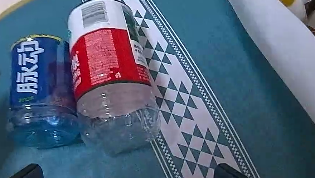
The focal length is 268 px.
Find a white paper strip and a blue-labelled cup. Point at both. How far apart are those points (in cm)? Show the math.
White paper strip: at (266, 33), depth: about 19.3 cm
Blue-labelled cup: at (41, 94), depth: about 20.1 cm
Difference across the image: about 18.7 cm
Depth difference = 20.1 - 19.3 = 0.8 cm
Total distance = sqrt(difference across the image^2 + depth difference^2) = sqrt(18.7^2 + 0.8^2) = 18.7 cm
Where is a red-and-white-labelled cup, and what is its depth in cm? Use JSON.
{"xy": [113, 76], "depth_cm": 19.1}
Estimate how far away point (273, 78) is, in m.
0.22
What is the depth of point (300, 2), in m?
0.43
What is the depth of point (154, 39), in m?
0.27
